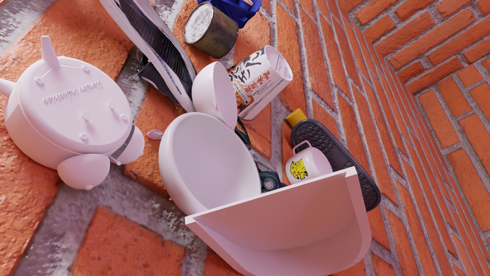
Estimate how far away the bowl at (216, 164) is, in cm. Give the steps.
Opposite edges: (189, 112), (218, 207)
Real span across the line of sight: about 14.3 cm
Span in pixels = sqrt((218 - 189)^2 + (207 - 112)^2) = 99 px
Focal length: about 350 px
Distance = focal length * real span / span in pixels = 350 * 14.3 / 99 = 50.6 cm
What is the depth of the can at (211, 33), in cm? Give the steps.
Opposite edges: (189, 16), (233, 46)
Real span across the line of sight: about 11.1 cm
Span in pixels = sqrt((233 - 189)^2 + (46 - 16)^2) = 53 px
Distance = focal length * real span / span in pixels = 350 * 11.1 / 53 = 73.3 cm
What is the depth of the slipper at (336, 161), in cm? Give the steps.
Opposite edges: (294, 125), (380, 201)
Real span across the line of sight: about 27.6 cm
Span in pixels = sqrt((380 - 294)^2 + (201 - 125)^2) = 115 px
Distance = focal length * real span / span in pixels = 350 * 27.6 / 115 = 84.0 cm
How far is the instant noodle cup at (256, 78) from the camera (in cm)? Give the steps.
Opposite edges: (236, 99), (289, 66)
Real span across the line of sight: about 13.1 cm
Span in pixels = sqrt((289 - 236)^2 + (99 - 66)^2) = 62 px
Distance = focal length * real span / span in pixels = 350 * 13.1 / 62 = 74.0 cm
